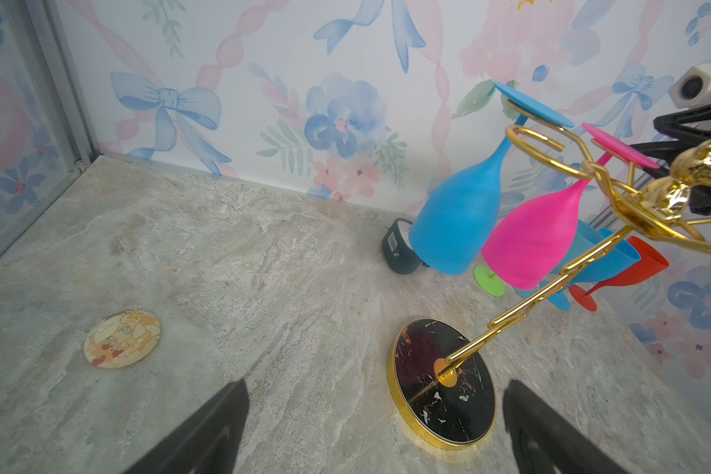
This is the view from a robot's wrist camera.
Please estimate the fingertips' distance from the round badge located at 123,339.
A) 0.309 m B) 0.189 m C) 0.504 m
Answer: A
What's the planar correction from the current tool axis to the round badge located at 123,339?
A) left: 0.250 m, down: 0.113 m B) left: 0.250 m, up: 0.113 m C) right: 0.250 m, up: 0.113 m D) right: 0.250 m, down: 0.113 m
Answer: A
